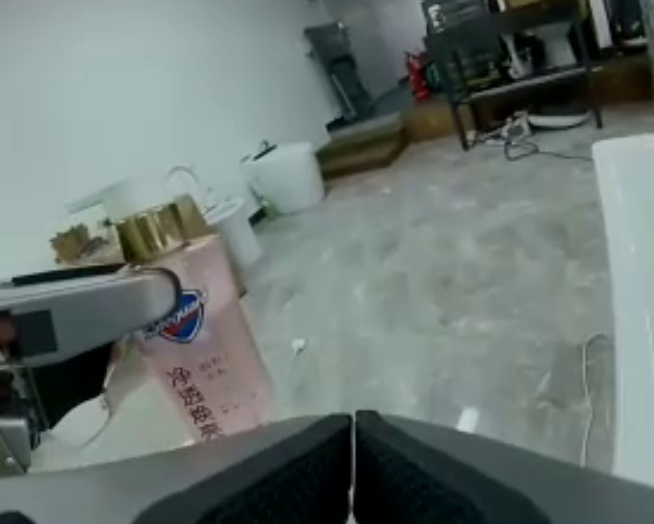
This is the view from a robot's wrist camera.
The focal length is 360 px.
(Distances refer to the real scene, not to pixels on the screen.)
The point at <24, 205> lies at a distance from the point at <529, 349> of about 2.48 m.
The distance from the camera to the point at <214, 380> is 0.19 m.
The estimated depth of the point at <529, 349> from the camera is 0.90 m.
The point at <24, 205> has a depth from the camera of 1.71 m.
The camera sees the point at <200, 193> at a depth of 2.30 m.
